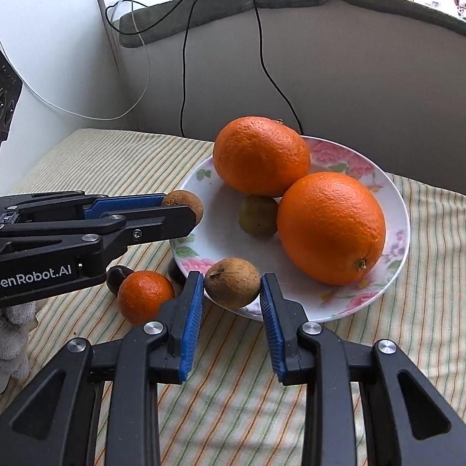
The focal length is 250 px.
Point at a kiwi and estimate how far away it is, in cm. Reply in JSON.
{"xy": [232, 282], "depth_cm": 10.9}
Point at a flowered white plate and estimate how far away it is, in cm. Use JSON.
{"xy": [218, 237], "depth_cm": 18.9}
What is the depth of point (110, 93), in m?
0.490
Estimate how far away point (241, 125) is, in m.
0.167
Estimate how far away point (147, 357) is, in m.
0.065
